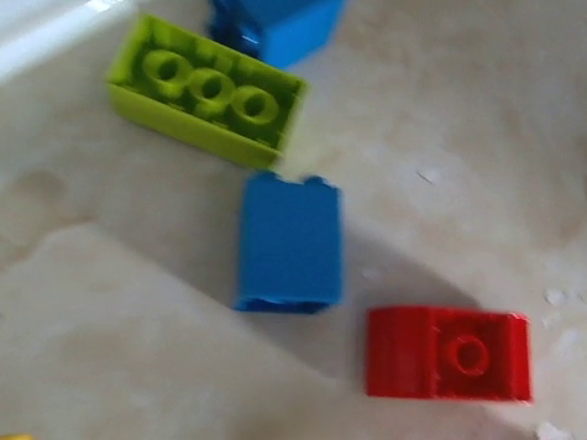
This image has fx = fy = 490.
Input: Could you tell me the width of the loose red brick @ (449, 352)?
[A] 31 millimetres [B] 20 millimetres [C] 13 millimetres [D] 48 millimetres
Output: A
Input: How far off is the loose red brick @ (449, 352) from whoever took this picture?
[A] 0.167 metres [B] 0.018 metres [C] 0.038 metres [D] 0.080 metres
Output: A
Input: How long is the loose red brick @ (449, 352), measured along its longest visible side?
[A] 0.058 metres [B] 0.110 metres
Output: A
